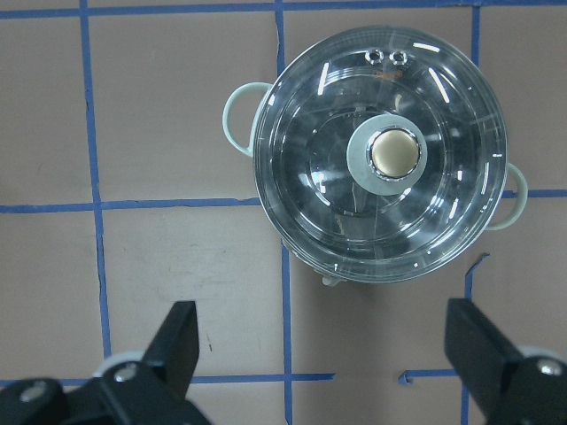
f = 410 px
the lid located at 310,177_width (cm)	23.6
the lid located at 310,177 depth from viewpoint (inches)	18.0
